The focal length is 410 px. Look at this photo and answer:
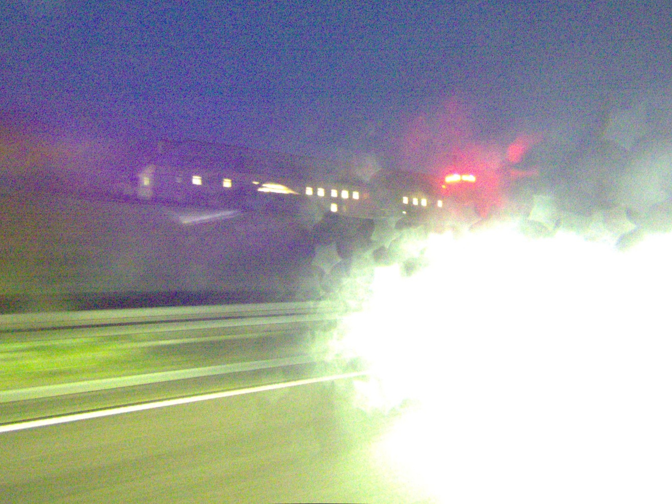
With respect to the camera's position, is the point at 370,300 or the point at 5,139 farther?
the point at 370,300

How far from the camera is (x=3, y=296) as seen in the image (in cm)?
510

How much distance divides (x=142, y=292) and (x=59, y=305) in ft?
3.42

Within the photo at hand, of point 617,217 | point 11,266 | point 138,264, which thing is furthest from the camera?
point 617,217

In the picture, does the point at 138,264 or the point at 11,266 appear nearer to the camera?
the point at 11,266

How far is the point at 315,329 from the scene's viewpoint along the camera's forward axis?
733cm

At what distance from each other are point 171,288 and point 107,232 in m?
1.17

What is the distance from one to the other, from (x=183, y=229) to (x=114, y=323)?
1.85 meters

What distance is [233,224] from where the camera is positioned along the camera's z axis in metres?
6.72

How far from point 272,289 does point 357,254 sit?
73.8 inches

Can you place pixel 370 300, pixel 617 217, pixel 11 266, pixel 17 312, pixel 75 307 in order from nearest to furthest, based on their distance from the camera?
pixel 17 312 → pixel 11 266 → pixel 75 307 → pixel 370 300 → pixel 617 217

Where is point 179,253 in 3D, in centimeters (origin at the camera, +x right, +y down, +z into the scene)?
(-241, 1, 628)

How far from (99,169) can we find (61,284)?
63.7 inches

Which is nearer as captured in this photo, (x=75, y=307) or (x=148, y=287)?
(x=75, y=307)

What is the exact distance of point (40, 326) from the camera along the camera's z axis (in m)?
4.53

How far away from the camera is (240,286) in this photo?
683cm

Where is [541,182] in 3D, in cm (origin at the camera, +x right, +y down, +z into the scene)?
(1085, -355, 2234)

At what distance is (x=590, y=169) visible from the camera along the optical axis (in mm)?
20148

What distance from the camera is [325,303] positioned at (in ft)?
21.2

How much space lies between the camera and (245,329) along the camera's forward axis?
684 centimetres

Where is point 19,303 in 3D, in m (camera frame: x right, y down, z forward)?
(-4.09, 0.63, 5.19)

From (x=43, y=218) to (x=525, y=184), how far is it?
2289 cm

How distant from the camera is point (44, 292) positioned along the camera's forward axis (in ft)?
17.6
